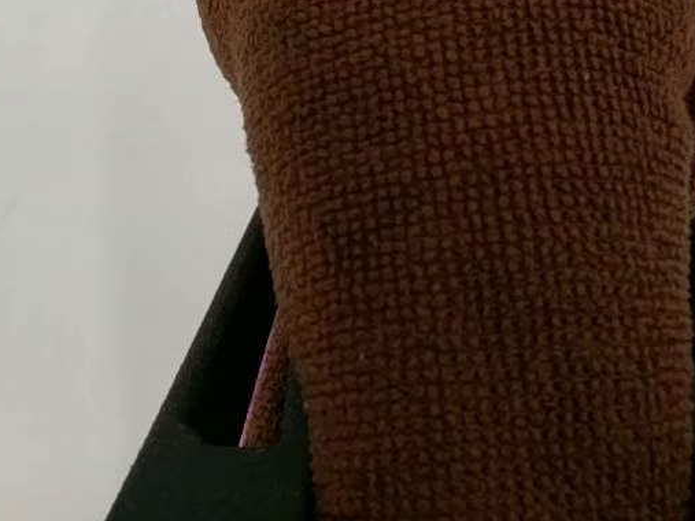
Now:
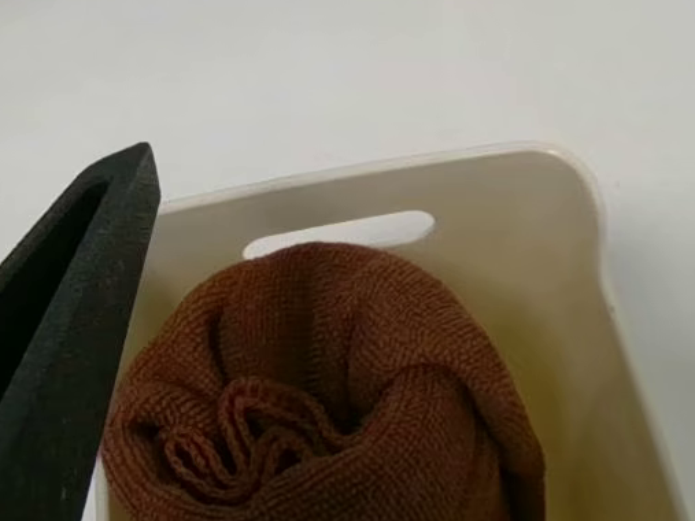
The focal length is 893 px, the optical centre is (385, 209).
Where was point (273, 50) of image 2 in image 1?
out of view
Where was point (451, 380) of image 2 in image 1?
moved
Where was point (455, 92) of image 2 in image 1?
[37, 373]
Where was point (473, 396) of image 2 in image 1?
moved
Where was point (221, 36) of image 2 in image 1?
out of view
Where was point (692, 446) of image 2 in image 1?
out of view
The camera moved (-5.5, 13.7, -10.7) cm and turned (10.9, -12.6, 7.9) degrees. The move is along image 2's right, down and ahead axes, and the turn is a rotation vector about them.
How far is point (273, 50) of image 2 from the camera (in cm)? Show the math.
Match in image 1: out of view, so can't triangulate
Estimated depth ~ 34.6 cm
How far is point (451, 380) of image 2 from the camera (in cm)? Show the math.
Match in image 1: it moved, so can't triangulate
Estimated depth ~ 15.8 cm
